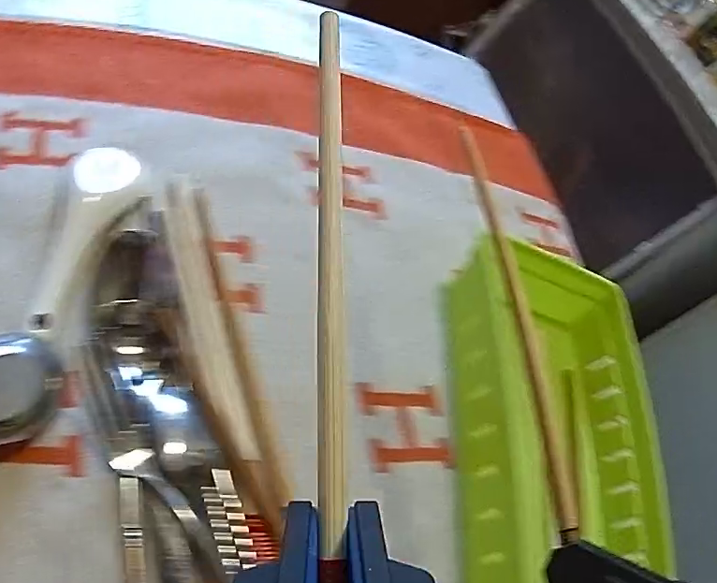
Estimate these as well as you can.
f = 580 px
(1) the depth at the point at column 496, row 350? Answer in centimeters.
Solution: 26.7
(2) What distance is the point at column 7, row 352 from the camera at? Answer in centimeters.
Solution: 18.0
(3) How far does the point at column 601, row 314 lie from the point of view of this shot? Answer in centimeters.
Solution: 35.0
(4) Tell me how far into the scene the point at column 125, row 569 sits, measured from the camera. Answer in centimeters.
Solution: 17.6
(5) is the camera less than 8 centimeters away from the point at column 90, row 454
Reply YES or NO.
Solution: NO
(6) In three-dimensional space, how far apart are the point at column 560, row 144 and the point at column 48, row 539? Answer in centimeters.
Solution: 86.8
